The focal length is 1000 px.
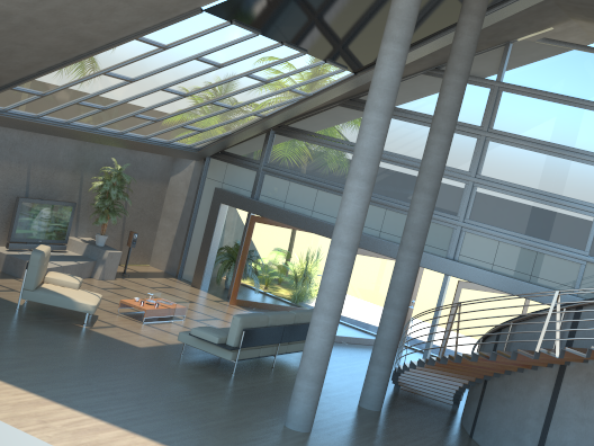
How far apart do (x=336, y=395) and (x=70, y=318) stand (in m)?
4.61

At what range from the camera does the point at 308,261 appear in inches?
872

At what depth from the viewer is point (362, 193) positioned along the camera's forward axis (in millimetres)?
13121

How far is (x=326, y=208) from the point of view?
2066 centimetres

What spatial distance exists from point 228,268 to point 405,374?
8149 millimetres

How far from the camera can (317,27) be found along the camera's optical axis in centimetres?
1596

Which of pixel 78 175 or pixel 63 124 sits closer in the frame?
pixel 63 124

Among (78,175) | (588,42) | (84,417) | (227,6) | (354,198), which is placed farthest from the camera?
(78,175)

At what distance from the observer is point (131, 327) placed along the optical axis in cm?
1712

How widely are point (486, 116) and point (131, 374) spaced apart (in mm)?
8583

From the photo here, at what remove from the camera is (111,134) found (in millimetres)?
19651

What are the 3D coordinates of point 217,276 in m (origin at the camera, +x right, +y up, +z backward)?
(-1.79, -1.22, -22.82)

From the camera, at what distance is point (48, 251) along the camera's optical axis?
55.1 feet

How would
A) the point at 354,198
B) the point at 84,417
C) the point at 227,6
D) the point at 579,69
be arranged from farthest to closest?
the point at 579,69
the point at 227,6
the point at 354,198
the point at 84,417

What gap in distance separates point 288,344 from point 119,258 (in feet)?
17.6

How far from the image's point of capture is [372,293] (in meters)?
20.4

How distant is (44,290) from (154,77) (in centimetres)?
395

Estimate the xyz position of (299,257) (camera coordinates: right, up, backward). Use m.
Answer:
(0.07, -0.76, -22.02)

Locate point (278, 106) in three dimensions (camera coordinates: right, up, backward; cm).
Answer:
(-36, 231, -1993)

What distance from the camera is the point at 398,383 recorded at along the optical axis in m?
17.0

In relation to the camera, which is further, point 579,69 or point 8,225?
point 8,225

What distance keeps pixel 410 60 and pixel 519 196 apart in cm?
325

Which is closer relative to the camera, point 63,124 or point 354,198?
point 354,198
